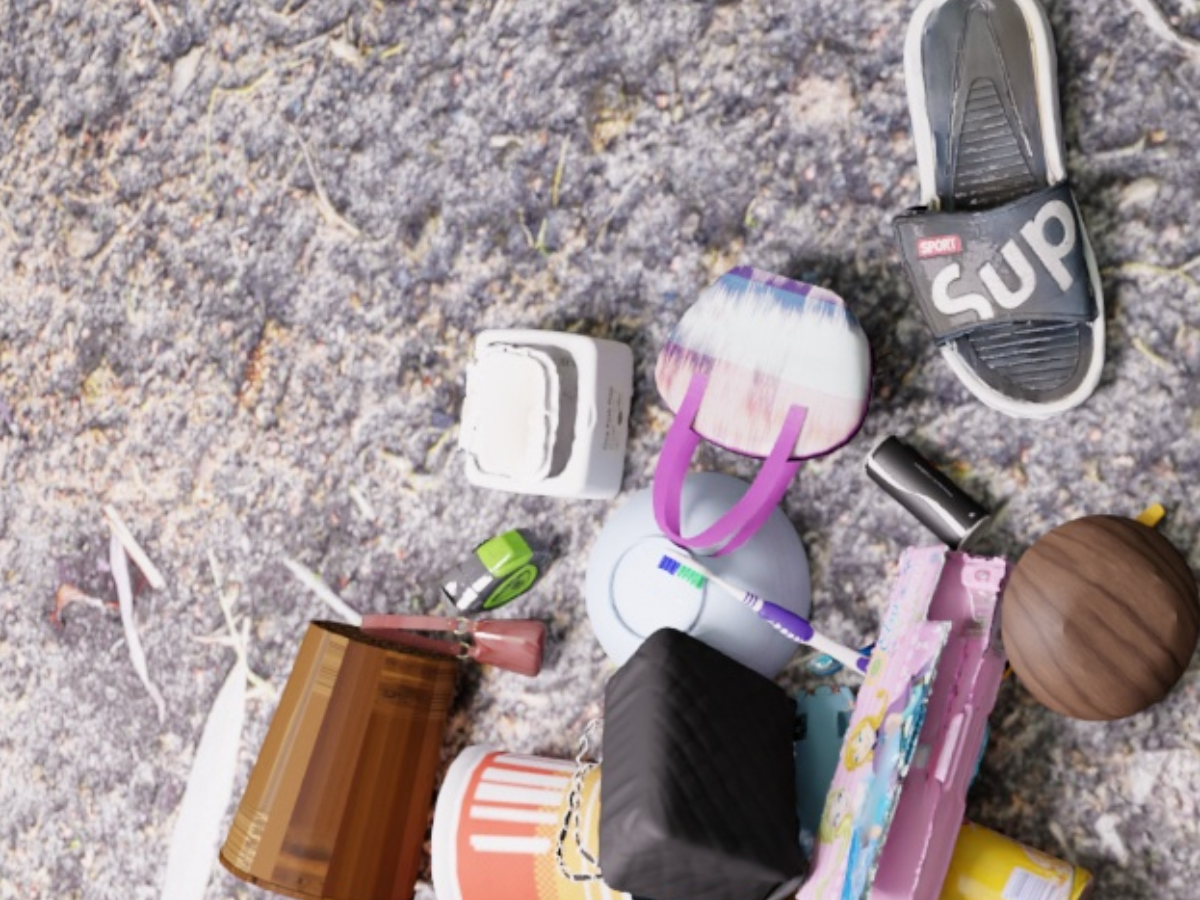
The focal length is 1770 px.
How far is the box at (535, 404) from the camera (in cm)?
113.3
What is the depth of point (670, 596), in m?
1.073
